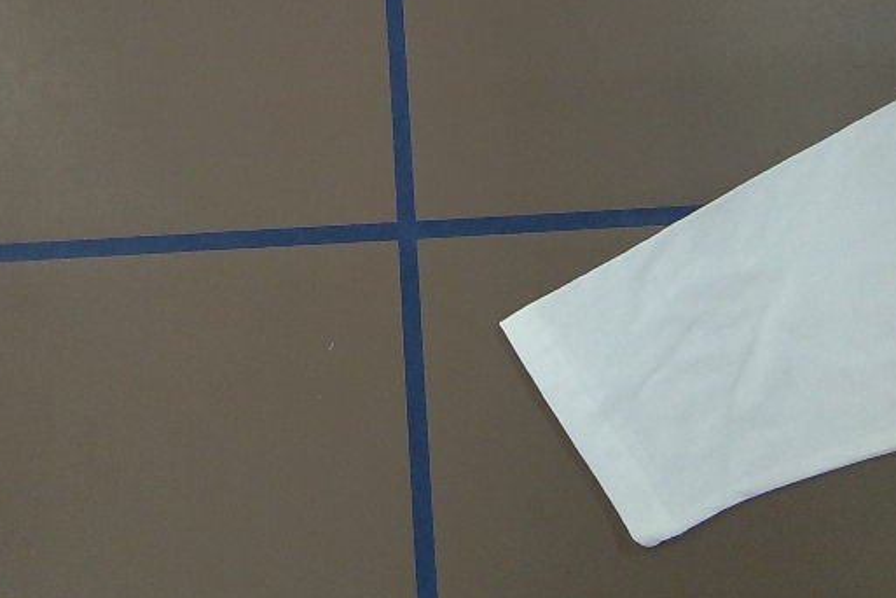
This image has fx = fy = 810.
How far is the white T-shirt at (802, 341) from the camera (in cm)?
39.6
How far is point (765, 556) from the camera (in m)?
0.39
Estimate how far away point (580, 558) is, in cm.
39.4
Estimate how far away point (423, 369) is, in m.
0.42
